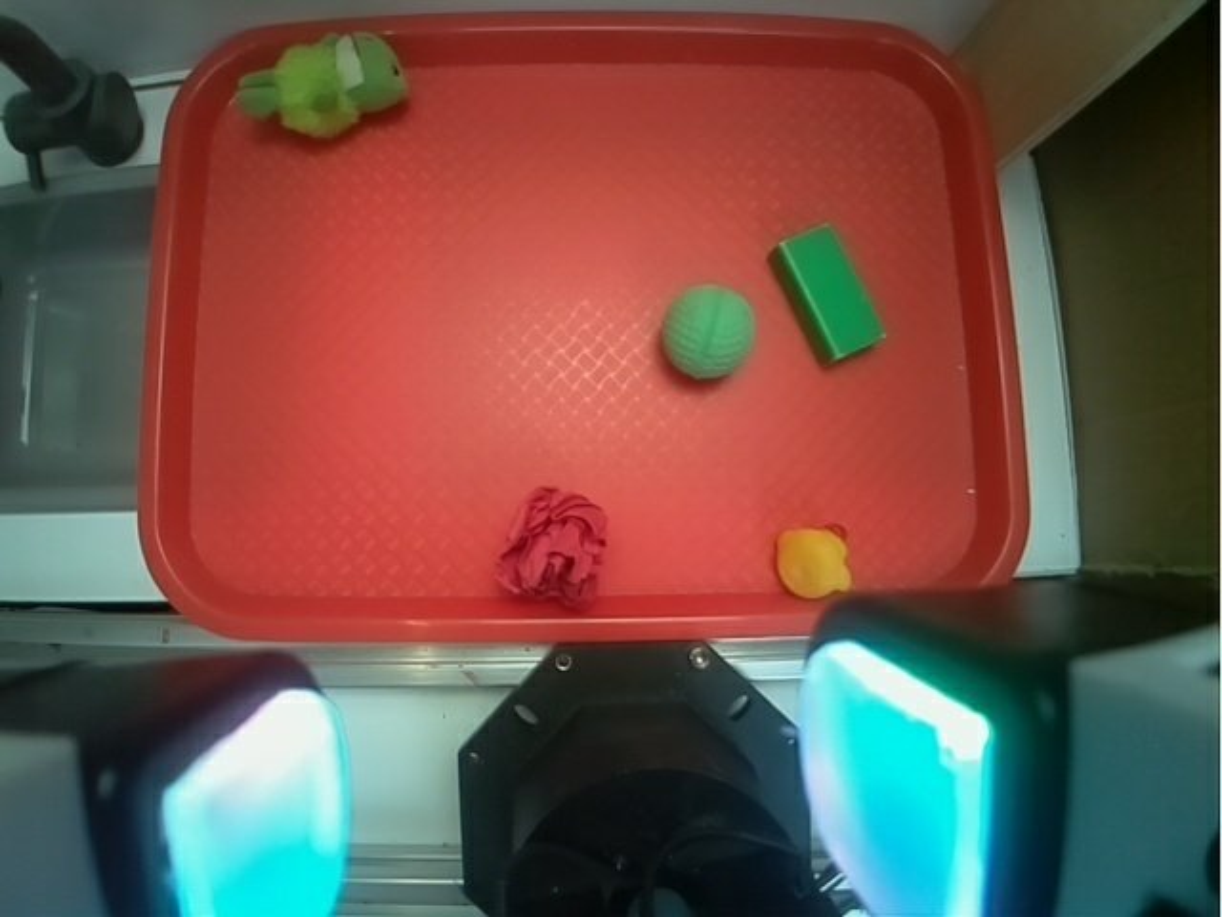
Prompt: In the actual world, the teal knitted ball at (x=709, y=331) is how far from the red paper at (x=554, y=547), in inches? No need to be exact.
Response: 5 inches

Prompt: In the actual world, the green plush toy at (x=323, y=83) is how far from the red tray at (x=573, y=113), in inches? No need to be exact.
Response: 5 inches

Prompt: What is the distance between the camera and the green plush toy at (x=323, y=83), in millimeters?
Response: 293 millimeters

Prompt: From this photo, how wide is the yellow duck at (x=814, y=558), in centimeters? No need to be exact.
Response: 3 centimeters

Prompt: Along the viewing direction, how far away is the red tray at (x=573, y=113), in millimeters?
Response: 317 millimeters

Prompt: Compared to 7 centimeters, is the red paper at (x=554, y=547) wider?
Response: no

